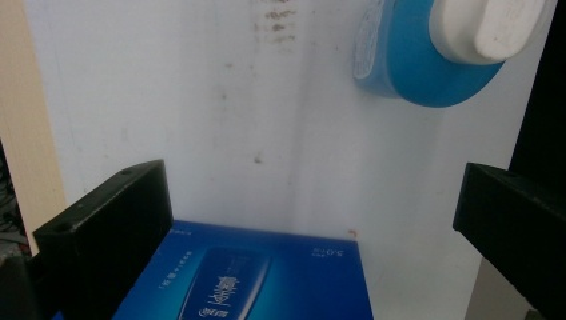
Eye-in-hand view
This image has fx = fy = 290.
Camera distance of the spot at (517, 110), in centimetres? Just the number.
27.3
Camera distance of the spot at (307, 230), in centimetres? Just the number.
33.6
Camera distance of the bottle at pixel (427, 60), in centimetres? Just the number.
11.6
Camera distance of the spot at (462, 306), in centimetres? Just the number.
34.6
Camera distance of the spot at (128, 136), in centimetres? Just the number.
32.7
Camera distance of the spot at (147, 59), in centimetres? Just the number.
29.8
